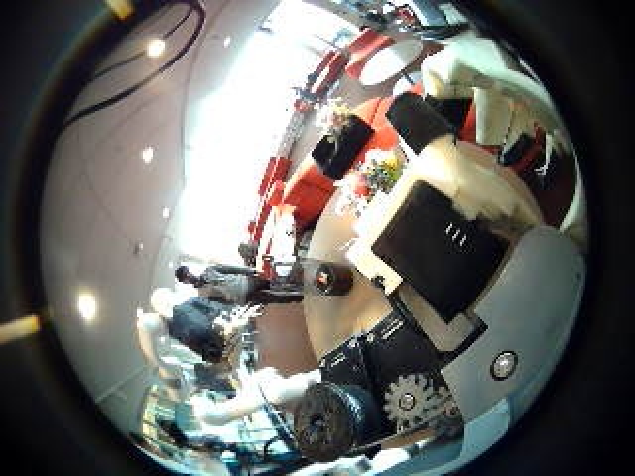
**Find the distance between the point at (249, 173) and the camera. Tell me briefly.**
The range from the camera to the point at (249, 173) is 465 cm.

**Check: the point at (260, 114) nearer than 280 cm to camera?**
No

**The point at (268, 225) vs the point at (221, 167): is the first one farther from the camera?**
No

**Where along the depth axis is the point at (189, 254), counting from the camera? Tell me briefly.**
Relative to the camera, the point at (189, 254) sits at a depth of 423 cm.

